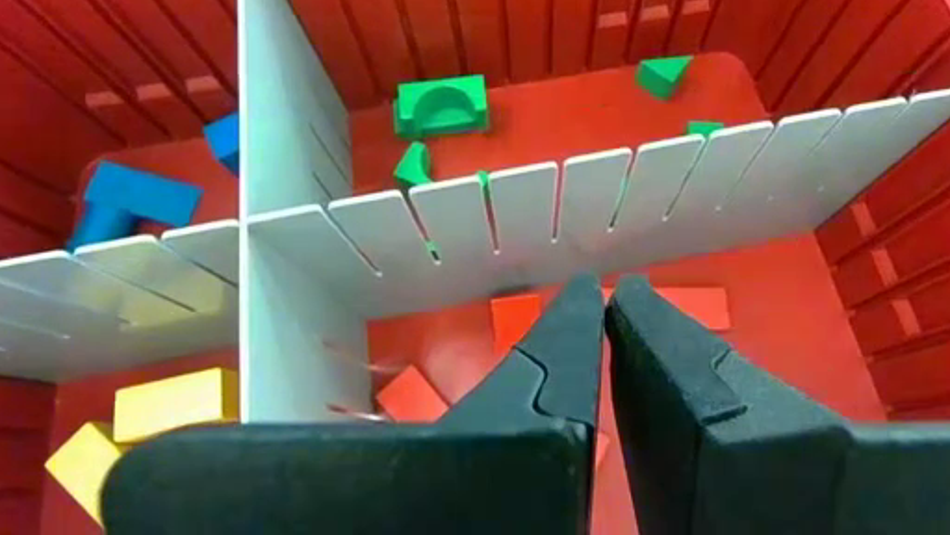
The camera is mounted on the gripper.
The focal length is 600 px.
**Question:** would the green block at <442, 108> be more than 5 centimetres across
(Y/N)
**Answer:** N

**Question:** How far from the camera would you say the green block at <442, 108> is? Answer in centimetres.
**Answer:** 35.0 centimetres

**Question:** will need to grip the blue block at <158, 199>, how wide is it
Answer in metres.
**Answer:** 0.025 metres

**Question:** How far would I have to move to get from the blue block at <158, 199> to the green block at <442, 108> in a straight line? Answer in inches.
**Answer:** 6.3 inches

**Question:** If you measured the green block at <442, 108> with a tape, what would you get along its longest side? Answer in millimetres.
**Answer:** 53 millimetres

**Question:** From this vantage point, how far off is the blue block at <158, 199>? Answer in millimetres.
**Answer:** 321 millimetres

